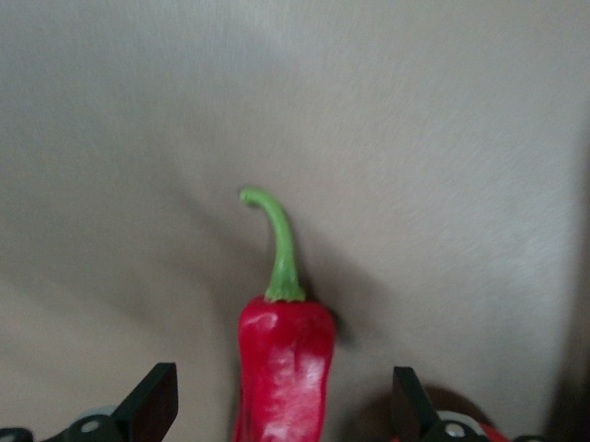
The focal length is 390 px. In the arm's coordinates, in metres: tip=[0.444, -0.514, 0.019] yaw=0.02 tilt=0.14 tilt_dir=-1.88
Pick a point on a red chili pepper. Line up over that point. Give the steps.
Red chili pepper: at (283, 384)
Spot straight below the gripper: (285, 390)
Offset right in the picture ≈ 0.002 m
Offset up in the picture ≈ 0.012 m
Picture right, in the arm's axes = (cos(yaw), sin(yaw)) = (cos(0.02), sin(0.02)) = (1.000, 0.020)
Picture up, in the arm's axes = (-sin(yaw), cos(yaw)) = (-0.020, 1.000)
Move = offset right × picture right + offset up × picture up = 0.002 × (1.000, 0.020) + 0.012 × (-0.020, 1.000) = (0.002, 0.012) m
Goal = tip + move = (0.444, -0.514) + (0.002, 0.012) = (0.446, -0.502) m
Length of the move = √(0.002² + 0.012²) = 0.012 m
Lined up already (within 0.02 m)? 0.012 < 0.02, so yes
